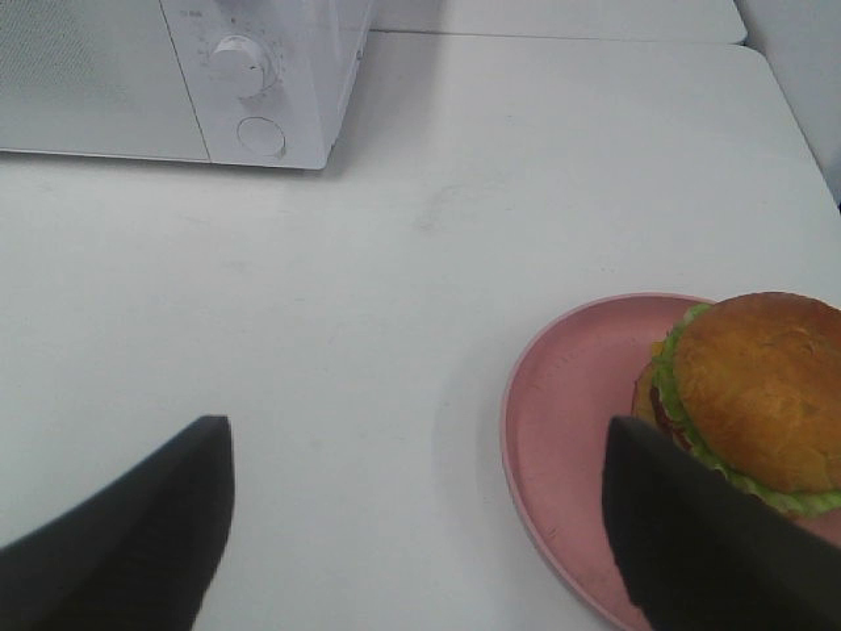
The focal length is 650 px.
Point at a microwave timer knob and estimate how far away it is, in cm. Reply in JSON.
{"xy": [241, 62], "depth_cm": 42.7}
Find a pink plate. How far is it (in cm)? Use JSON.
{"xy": [573, 377], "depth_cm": 40.2}
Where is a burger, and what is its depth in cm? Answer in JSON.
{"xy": [740, 381], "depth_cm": 34.1}
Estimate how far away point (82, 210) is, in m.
0.504
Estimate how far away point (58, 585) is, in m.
0.066
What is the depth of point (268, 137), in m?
0.491
